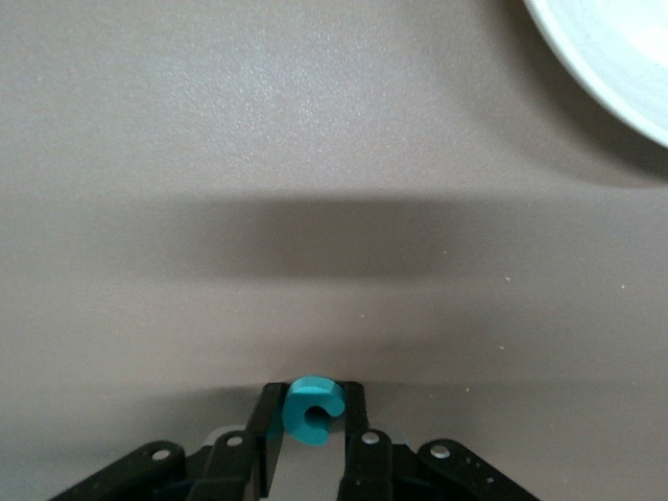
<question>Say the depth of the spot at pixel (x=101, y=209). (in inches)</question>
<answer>About 5.6 inches.</answer>
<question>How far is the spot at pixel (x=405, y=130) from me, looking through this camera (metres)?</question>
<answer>About 0.138 metres.</answer>
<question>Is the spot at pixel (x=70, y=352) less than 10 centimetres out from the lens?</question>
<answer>Nope.</answer>
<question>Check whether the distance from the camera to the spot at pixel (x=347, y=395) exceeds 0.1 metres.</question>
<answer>Yep.</answer>
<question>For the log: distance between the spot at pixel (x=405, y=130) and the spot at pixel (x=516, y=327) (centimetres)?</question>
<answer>About 8.5 centimetres.</answer>
